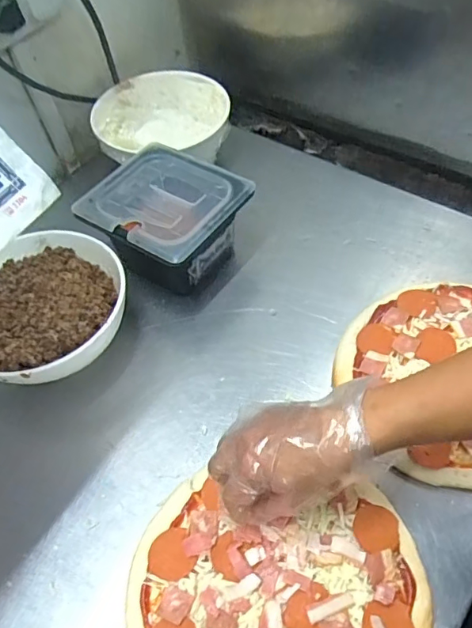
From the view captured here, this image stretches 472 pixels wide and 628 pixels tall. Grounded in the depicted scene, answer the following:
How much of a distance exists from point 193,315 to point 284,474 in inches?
12.02

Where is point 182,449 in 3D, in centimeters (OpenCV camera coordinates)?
(-5.8, 14.7, 53.6)

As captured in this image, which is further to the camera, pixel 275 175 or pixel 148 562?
pixel 275 175

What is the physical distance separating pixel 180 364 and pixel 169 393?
0.041 m

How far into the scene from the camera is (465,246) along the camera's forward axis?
68.1 centimetres

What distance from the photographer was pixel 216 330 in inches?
24.71

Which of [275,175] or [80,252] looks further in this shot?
[275,175]

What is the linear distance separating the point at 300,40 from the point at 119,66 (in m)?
0.307

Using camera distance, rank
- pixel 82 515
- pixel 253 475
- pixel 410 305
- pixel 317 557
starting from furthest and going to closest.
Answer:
1. pixel 410 305
2. pixel 82 515
3. pixel 317 557
4. pixel 253 475

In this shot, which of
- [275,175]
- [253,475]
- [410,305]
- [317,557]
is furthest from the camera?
[275,175]

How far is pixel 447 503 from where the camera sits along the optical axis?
47.4 cm

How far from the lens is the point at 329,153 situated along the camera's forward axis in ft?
2.829

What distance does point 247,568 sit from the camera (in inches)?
16.88

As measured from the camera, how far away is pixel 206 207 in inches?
25.02

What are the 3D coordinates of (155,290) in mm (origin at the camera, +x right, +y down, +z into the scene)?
(-105, -29, 672)

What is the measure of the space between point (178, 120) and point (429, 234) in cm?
38.8

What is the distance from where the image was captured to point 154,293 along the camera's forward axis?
0.670 m

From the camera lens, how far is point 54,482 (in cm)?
52.5

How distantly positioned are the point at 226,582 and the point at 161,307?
13.72 inches

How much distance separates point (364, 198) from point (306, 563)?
1.714 feet

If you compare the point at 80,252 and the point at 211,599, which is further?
the point at 80,252

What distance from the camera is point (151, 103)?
806 mm

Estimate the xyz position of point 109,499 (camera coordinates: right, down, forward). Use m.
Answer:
(-0.131, 0.193, 0.513)
